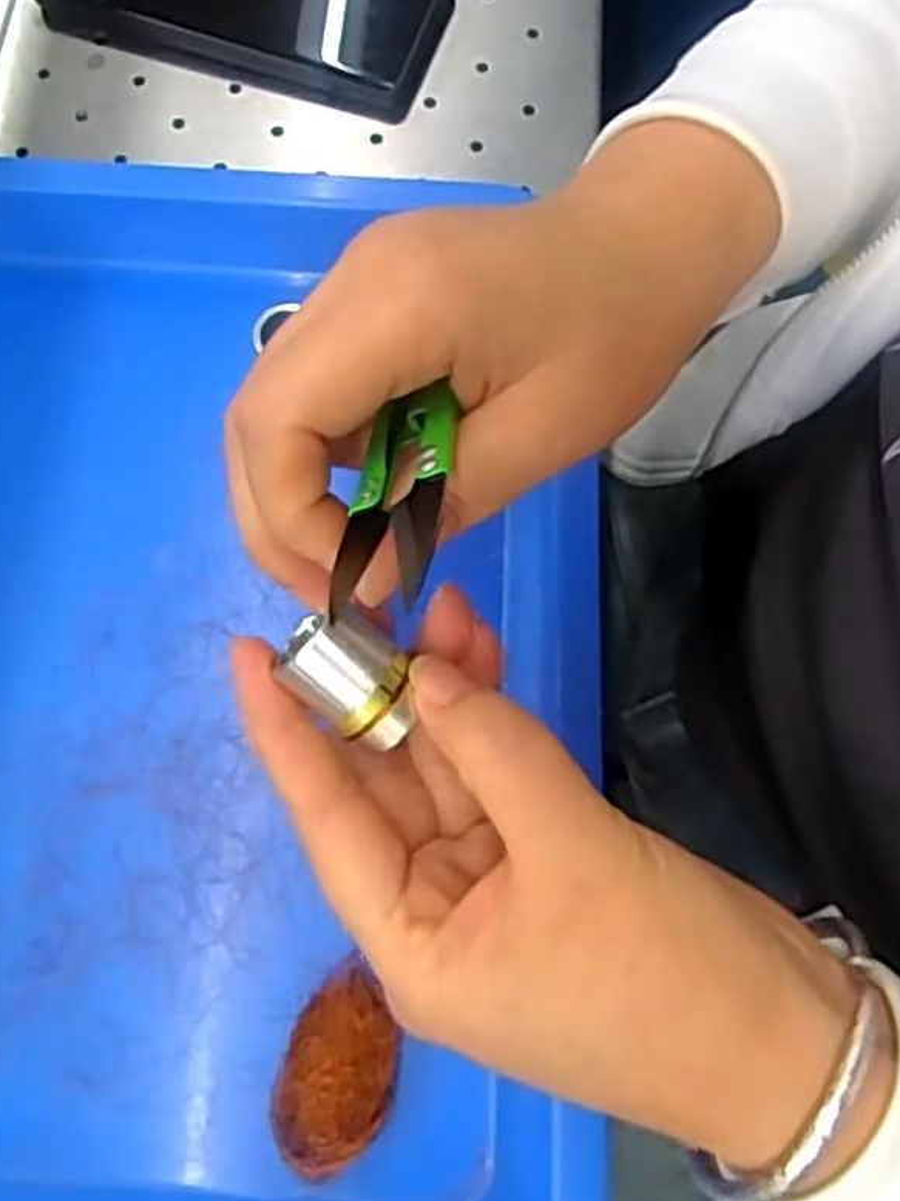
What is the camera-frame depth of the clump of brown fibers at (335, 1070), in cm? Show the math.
Opposite edges: (371, 974), (302, 1180)
Actual size parallel to the image plane ~ 5.8 cm
Apparent size = sqrt((371 - 302)**2 + (1180 - 974)**2) = 217 px
Focal length ~ 960 px
Depth = focal length * actual size / apparent size = 960 * 5.8 / 217 = 25.7 cm
